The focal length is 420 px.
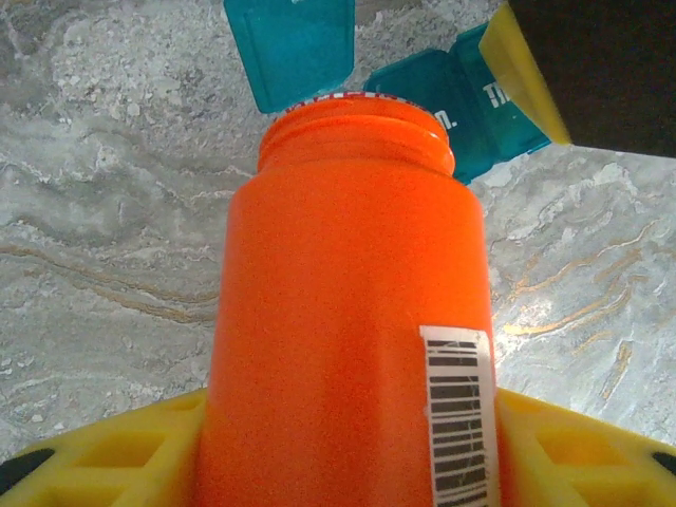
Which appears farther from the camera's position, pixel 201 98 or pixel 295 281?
pixel 201 98

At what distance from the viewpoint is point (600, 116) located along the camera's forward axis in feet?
0.28

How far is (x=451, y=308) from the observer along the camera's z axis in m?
0.06

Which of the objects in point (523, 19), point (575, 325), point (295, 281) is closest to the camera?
point (295, 281)

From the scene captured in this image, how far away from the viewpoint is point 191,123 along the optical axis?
132mm

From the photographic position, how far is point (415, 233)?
0.212 feet

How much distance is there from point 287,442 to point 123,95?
121 millimetres

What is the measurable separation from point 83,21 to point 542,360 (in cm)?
19.1

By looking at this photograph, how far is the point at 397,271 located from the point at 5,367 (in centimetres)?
13.3

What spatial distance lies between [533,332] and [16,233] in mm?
176

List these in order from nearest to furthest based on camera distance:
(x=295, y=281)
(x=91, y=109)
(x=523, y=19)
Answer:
(x=295, y=281)
(x=523, y=19)
(x=91, y=109)

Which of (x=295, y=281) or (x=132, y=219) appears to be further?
(x=132, y=219)

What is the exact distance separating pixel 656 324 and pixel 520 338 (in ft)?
0.19

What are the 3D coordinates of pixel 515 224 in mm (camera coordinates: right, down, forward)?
(62, -11, 149)

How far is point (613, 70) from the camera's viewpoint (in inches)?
3.02

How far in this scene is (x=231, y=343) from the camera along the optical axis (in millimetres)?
64

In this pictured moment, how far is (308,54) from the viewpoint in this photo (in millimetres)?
94

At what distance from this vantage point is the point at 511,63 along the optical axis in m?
0.09

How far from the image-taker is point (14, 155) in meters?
0.12

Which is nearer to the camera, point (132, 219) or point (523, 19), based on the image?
point (523, 19)

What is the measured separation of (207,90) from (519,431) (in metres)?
0.13

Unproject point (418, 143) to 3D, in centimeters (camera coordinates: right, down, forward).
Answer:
(1.4, -2.1, 7.7)

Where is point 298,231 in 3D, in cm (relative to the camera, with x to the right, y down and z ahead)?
(-0.7, -0.3, 6.3)
